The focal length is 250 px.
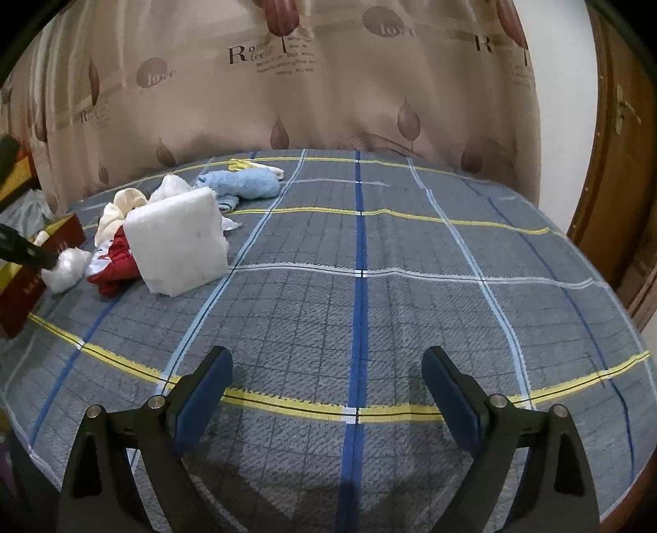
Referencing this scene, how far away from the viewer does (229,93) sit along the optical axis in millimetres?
388

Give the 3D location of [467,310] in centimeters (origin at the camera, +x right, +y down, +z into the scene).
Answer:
(9.5, 2.2, 15.3)

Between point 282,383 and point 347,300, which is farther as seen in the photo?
point 347,300

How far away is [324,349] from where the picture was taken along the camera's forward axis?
5.28 inches

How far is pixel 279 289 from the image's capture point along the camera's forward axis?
0.569ft

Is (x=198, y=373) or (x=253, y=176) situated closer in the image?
(x=198, y=373)

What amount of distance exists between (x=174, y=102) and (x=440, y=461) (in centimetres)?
67.0

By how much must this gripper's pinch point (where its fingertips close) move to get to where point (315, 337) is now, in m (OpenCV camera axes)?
(-0.007, -0.003, 0.011)

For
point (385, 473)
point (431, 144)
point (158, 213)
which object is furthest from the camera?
point (431, 144)

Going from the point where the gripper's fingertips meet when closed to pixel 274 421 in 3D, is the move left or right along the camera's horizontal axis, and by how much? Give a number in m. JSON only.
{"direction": "left", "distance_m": 0.025}

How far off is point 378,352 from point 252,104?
0.512 m

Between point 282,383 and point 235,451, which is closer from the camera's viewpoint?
point 235,451

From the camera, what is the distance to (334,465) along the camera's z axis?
0.085 metres

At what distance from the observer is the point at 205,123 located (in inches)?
16.62

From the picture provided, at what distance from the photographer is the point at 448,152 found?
0.447 m

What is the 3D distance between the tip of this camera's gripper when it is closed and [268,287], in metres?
0.069

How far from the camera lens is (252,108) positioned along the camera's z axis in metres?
0.414

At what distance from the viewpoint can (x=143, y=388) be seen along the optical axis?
0.107m

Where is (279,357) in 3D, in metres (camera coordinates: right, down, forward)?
(-0.026, 0.042, 0.129)

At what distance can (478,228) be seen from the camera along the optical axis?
251 mm

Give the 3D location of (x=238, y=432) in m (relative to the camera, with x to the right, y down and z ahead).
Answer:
(-0.041, 0.071, 0.096)

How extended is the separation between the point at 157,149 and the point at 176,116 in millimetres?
96

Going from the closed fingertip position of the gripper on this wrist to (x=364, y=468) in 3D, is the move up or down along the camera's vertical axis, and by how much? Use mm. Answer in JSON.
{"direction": "down", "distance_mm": 44}

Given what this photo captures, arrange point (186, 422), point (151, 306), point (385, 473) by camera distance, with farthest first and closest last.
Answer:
point (151, 306), point (385, 473), point (186, 422)

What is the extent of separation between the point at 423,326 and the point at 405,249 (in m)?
0.089

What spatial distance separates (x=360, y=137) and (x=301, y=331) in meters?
0.448

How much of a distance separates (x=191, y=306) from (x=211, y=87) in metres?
0.491
